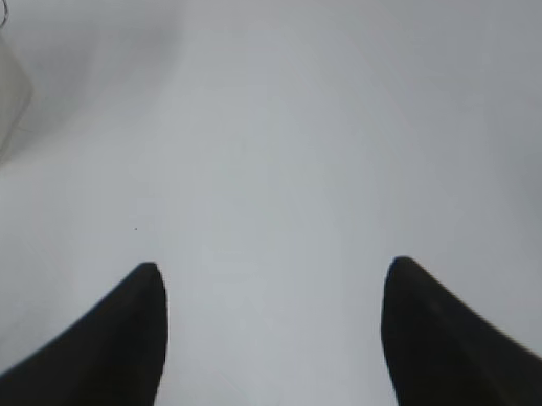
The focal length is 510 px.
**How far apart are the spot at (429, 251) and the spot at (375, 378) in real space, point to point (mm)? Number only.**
98

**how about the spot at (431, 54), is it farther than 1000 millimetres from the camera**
No.

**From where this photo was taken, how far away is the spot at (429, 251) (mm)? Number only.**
360

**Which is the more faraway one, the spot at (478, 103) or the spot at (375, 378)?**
spot at (478, 103)

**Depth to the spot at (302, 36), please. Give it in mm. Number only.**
494

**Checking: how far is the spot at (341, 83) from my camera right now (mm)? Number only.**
457

